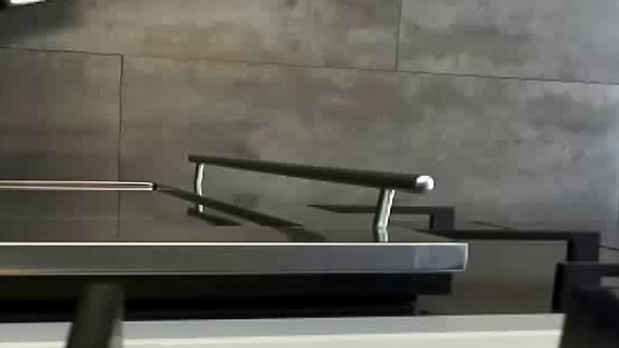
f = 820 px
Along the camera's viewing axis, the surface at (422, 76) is 1.60 meters out.
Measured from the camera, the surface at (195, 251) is 0.47 meters away.
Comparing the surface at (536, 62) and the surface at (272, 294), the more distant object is the surface at (536, 62).
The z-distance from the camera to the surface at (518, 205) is 1.68 meters.
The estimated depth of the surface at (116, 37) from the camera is 1.39 meters.
